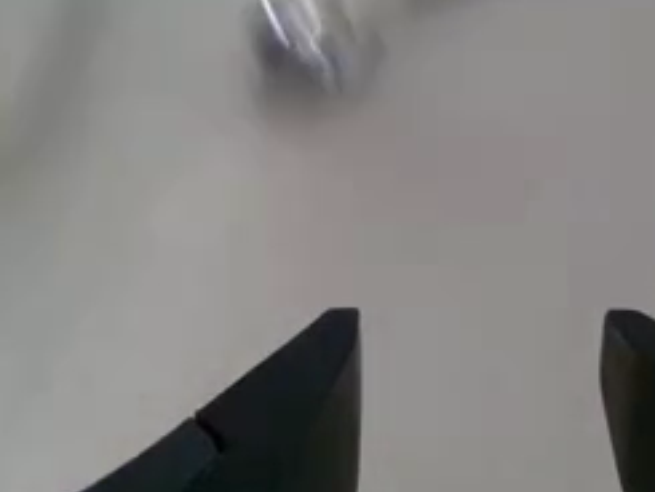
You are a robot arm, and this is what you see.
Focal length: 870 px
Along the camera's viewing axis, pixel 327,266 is 26 centimetres out.
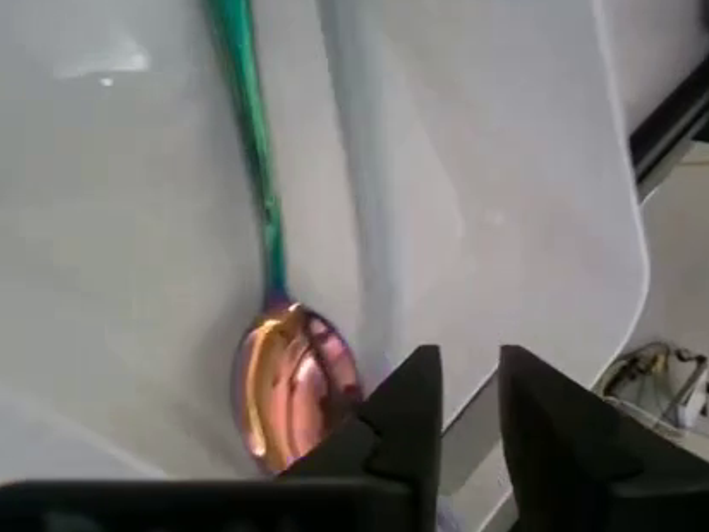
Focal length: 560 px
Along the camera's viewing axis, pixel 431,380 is 9 centimetres out.
